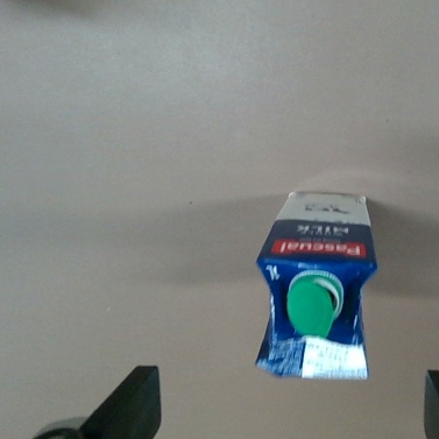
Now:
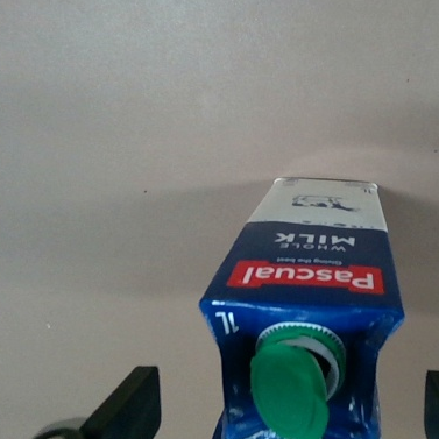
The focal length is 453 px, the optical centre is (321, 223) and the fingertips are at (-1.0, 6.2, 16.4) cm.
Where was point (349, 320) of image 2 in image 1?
[345, 271]
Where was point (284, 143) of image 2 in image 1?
[297, 167]
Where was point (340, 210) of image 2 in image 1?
[338, 212]
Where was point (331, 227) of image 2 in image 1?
[333, 223]
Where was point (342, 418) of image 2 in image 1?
[341, 329]
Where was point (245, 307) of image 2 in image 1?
[283, 264]
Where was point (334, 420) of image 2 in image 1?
[336, 330]
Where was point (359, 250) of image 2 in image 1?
[351, 235]
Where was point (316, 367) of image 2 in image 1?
[326, 294]
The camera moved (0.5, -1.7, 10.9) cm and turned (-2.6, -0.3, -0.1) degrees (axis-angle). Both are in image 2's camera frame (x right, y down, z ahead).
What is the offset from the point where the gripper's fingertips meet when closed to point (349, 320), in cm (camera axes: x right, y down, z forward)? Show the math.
Same point in image 1: (345, 271)
Lens distortion: small
Without the rotation = (345, 271) rotated by (2.6, 0.3, 0.1) degrees = (347, 250)
Parallax in y = 250 − 320 = -70 px
Pixels from centre = 250 − 223 = 27 px
Depth = (focal length × move down − pixels from centre × move ahead) ÷ parallax = (453 × (-1.7) − 27 × 10.9) ÷ (-70) = (-770.1 − 294.3) ÷ (-70) = -1064.4 ÷ (-70) = 15.2 cm
Right of the camera = (x − centre x) × depth ÷ focal length = (349 − 321) × 15.2 ÷ 453 = 0.9 cm
Down from the camera = (y − centre y) × depth ÷ focal length = (320 − 223) × 15.2 ÷ 453 = 3.3 cm
From the fingertips = (right, down, depth) − fingertips = (0.9, 3.3, 15.2) − (-1.0, 6.2, 16.4) = (1.9, -2.9, -1.2) cm
Between the fingers? no
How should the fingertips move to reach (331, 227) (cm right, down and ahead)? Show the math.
Same point in image 1: (333, 223)
Lens distortion: small
Without the rotation = (333, 223) rotated by (2.6, 0.3, 0.1) degrees = (335, 202)
Parallax in y = 202 − 227 = -25 px
Pixels from centre = 202 − 223 = -21 px
Depth = (focal length × move down − pixels from centre × move ahead) ÷ parallax = (453 × (-1.7) − (-21) × 10.9) ÷ (-25) = (-770.1 − (-228.9)) ÷ (-25) = -541.2 ÷ (-25) = 21.6 cm
Right of the camera = (x − centre x) × depth ÷ focal length = (331 − 321) × 21.6 ÷ 453 = 0.5 cm
Down from the camera = (y − centre y) × depth ÷ focal length = (227 − 223) × 21.6 ÷ 453 = 0.2 cm
From the fingertips = (right, down, depth) − fingertips = (0.5, 0.2, 21.6) − (-1.0, 6.2, 16.4) = (1.5, -6.0, 5.2) cm
Between the fingers? no
